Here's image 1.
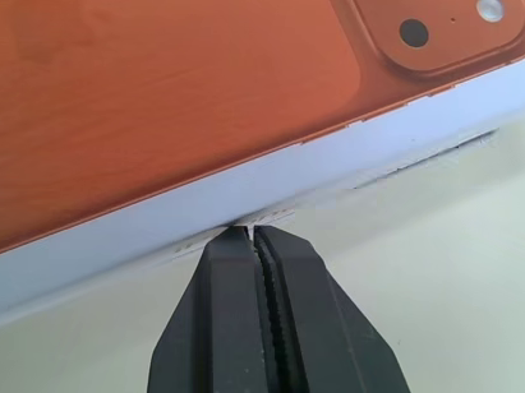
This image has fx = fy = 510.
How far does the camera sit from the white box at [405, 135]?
9.8 cm or so.
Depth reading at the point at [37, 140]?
Roughly 8.9 cm.
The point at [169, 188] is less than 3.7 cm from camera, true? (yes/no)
no
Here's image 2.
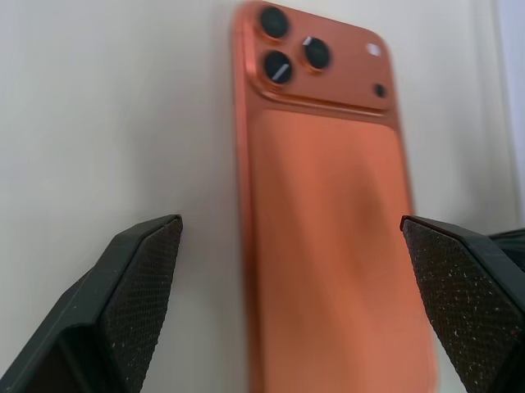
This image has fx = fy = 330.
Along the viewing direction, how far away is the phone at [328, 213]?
11.0 cm, roughly.
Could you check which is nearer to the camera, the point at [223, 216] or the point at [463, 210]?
Pretty sure it's the point at [223, 216].
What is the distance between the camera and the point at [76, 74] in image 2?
It's about 9.2 cm away.
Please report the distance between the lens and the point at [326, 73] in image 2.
About 11.8 cm from the camera.
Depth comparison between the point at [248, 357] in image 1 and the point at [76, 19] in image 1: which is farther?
The point at [76, 19] in image 1 is deeper.
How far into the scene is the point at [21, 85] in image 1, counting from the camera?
Looks like 8.9 cm.
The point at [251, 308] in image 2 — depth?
Depth: 9.4 cm.
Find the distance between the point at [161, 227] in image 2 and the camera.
8.2 cm, roughly.
